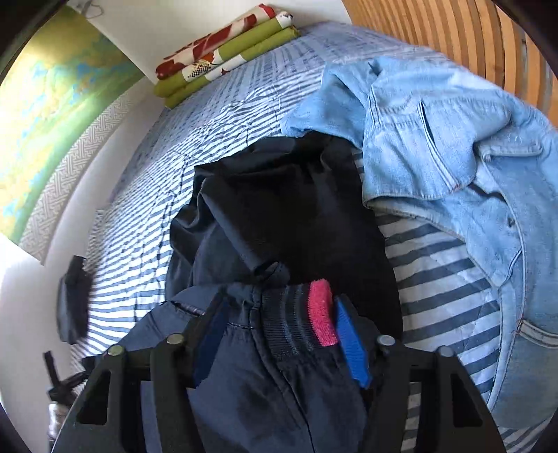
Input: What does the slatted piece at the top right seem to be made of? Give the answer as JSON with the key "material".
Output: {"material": "wood"}
Input: Which is the more distant of the waistband at [300, 320] and the point at [343, 215]?
Output: the point at [343, 215]
Input: Compute the norm of the vector from the waistband at [300, 320] to the point at [343, 215]. Answer in centimeters.
Output: 8.2 cm
Input: Which of the point at [209, 351] and the point at [349, 290] is the camera farther from?
Output: the point at [349, 290]
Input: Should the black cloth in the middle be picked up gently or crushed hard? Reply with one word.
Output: Gently
Input: What is the distance between the point at [349, 290] and the point at [423, 151], measured point to point? Answer in centimeters.
Output: 12.6 cm
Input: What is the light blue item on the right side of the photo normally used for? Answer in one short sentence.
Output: It is a piece of clothing that is worn on the body.
